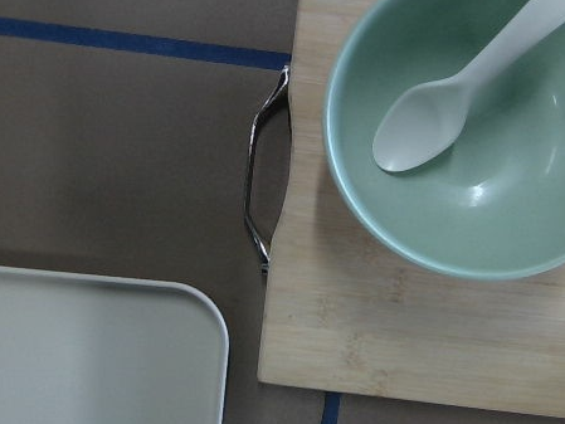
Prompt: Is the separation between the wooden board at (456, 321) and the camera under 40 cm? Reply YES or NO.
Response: YES

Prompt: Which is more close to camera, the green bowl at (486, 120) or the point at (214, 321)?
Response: the green bowl at (486, 120)

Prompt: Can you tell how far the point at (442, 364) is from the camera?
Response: 31.7 cm

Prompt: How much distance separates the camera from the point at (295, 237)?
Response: 31.9 cm

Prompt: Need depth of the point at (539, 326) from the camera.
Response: 31.3 cm

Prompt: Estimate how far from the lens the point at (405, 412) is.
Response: 33.0 cm

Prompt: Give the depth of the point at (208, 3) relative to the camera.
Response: 32.7 cm

